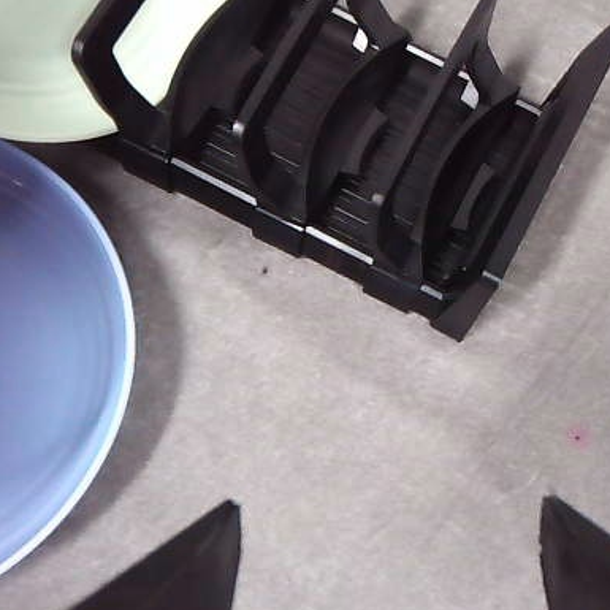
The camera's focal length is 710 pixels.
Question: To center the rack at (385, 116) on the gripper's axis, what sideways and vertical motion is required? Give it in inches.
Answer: 0.1 in to the left / 2.1 in up

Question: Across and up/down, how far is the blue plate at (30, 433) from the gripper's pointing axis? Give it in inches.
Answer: 5.7 in to the left / 2.5 in down

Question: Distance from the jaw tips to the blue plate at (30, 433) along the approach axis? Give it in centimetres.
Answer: 15.5 cm

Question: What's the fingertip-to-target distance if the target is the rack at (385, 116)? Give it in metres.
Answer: 0.249 m

